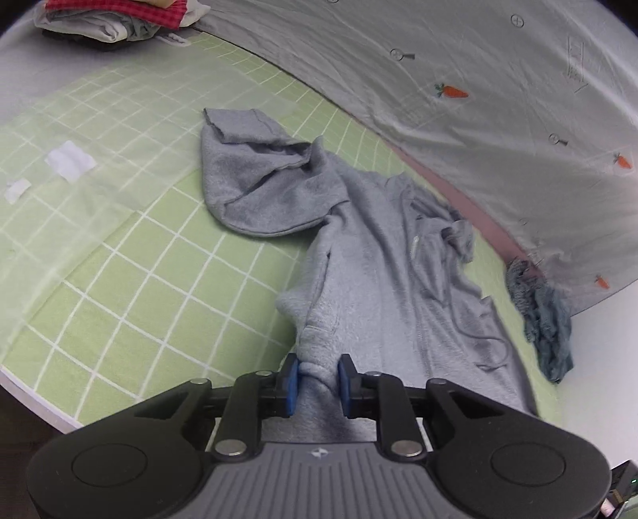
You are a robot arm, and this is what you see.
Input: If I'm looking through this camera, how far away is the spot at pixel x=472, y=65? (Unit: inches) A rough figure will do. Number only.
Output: 16
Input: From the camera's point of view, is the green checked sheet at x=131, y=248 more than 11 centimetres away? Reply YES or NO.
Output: YES
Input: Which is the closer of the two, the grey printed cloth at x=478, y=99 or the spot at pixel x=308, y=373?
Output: spot at pixel x=308, y=373
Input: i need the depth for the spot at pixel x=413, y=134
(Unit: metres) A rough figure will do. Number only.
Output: 0.58
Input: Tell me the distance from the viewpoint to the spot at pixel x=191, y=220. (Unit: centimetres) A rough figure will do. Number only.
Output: 28
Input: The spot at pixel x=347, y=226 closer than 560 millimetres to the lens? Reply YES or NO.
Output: YES
